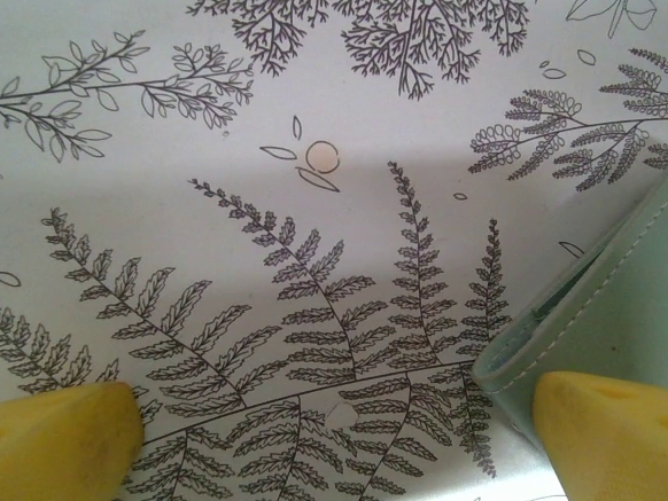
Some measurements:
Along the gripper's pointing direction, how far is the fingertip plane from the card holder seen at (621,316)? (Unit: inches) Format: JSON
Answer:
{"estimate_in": 0.3}
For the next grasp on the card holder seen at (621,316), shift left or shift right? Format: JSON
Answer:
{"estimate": "right"}
